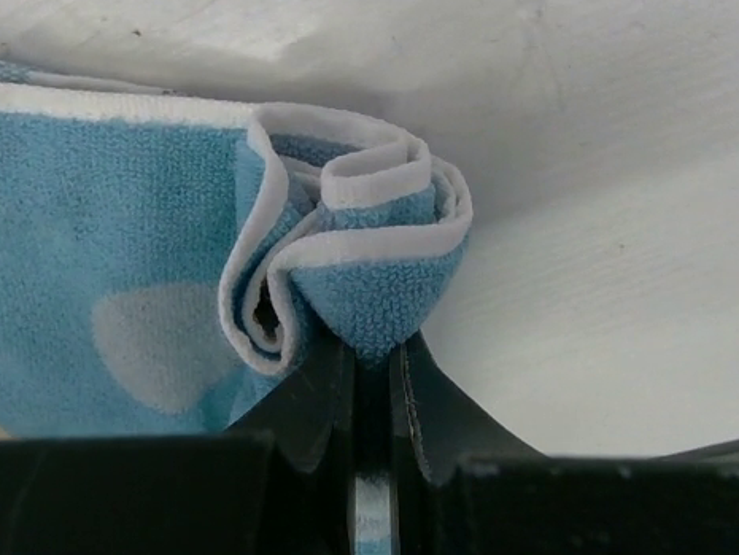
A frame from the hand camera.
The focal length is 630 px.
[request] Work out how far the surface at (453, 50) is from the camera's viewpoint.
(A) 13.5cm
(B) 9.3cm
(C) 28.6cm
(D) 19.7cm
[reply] (A) 13.5cm
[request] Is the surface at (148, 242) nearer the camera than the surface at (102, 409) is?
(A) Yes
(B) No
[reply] (A) Yes
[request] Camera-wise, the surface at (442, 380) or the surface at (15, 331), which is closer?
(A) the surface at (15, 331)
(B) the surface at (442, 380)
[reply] (B) the surface at (442, 380)
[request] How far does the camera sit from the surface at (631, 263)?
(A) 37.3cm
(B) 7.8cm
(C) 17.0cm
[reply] (C) 17.0cm
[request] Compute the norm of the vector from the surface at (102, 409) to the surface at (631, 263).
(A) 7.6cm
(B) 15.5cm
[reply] (B) 15.5cm
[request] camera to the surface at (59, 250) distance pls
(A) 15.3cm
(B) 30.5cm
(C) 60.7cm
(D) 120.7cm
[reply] (A) 15.3cm
